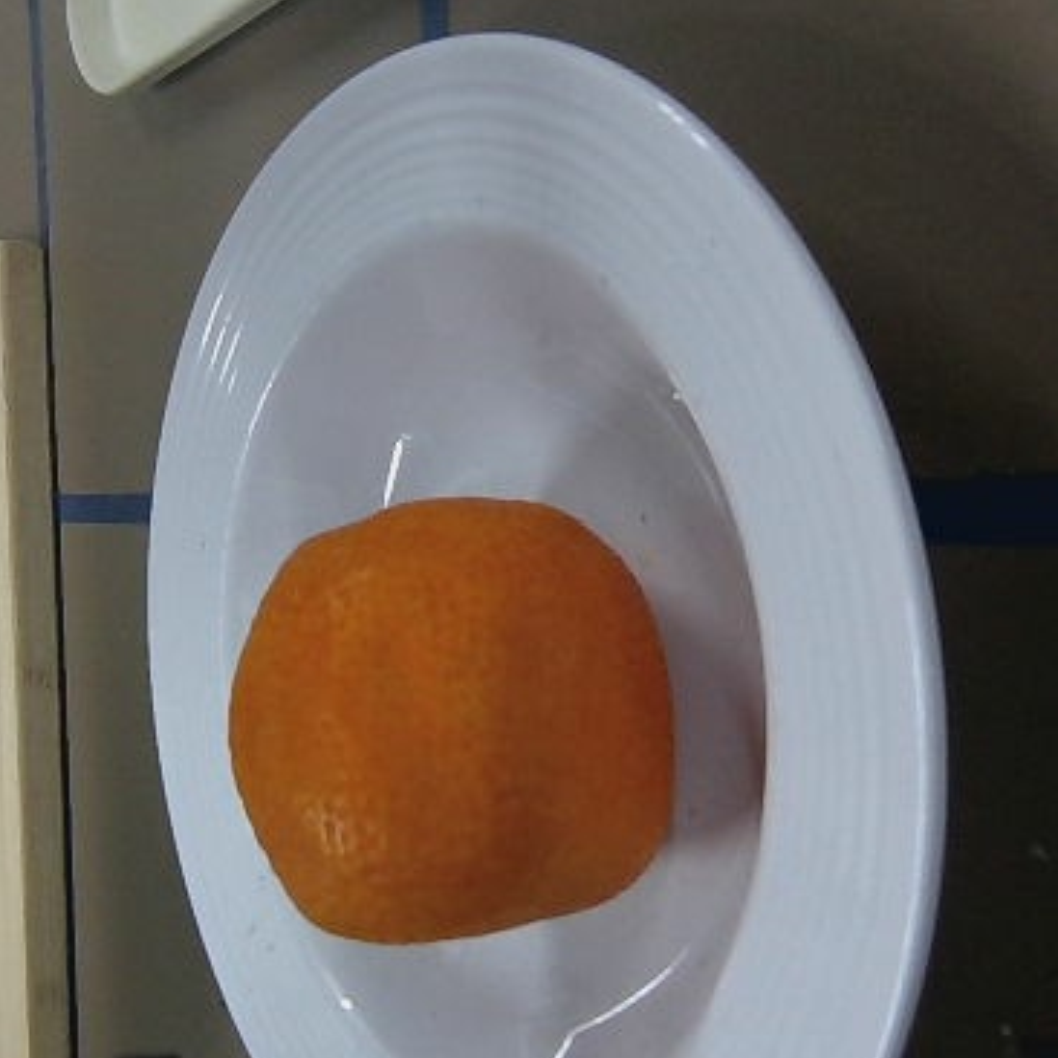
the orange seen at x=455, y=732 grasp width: 70 mm
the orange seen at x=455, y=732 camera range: 189 mm
